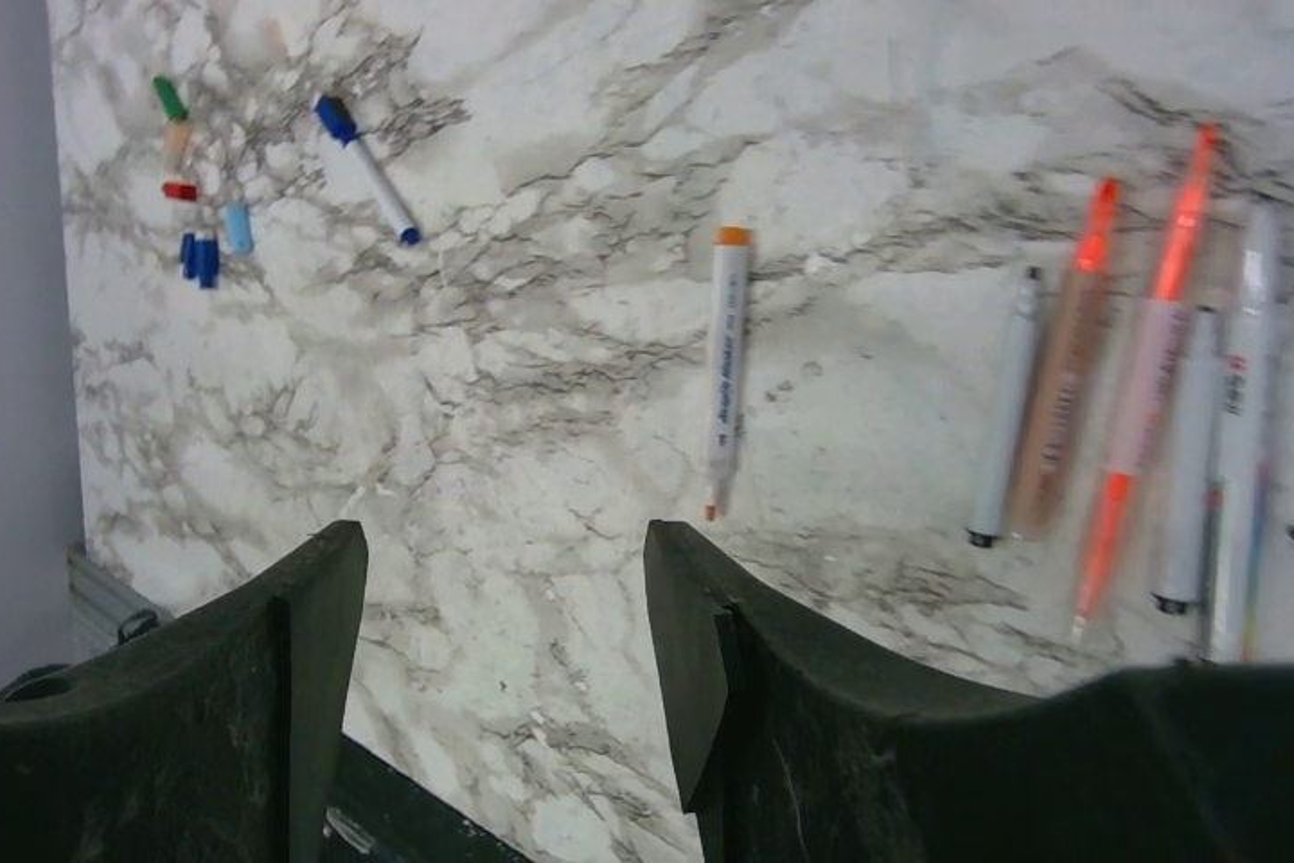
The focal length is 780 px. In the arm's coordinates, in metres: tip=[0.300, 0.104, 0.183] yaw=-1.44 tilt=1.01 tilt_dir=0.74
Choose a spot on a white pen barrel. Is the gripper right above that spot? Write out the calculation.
White pen barrel: at (1196, 405)
Spot straight below the gripper: (840, 447)
Error right in the picture ≈ 0.096 m
Error up in the picture ≈ 0.020 m
Picture right, in the arm's axes = (cos(yaw), sin(yaw)) = (cos(-1.44), sin(-1.44)) = (0.130, -0.991)
Picture up, in the arm's axes = (-sin(yaw), cos(yaw)) = (0.991, 0.130)
Move = error right × picture right + error up × picture up = 0.096 × (0.130, -0.991) + 0.020 × (0.991, 0.130) = (0.032, -0.093) m
New position = tip + move = (0.300, 0.104) + (0.032, -0.093) = (0.332, 0.011) m
Distance to move = √(0.032² + (-0.093)²) = 0.098 m
Lined up (within 0.02 m)? 0.098 ≥ 0.02, so no
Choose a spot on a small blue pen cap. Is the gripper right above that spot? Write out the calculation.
Small blue pen cap: at (333, 115)
Spot straight below the gripper: (840, 447)
Error right in the picture ≈ -0.274 m
Error up in the picture ≈ 0.162 m
Picture right, in the arm's axes = (cos(yaw), sin(yaw)) = (cos(-1.44), sin(-1.44)) = (0.130, -0.991)
Picture up, in the arm's axes = (-sin(yaw), cos(yaw)) = (0.991, 0.130)
Move = error right × picture right + error up × picture up = -0.274 × (0.130, -0.991) + 0.162 × (0.991, 0.130) = (0.125, 0.293) m
New position = tip + move = (0.300, 0.104) + (0.125, 0.293) = (0.425, 0.397) m
Distance to move = √(0.125² + 0.293²) = 0.319 m
Lined up (within 0.02 m)? 0.319 ≥ 0.02, so no
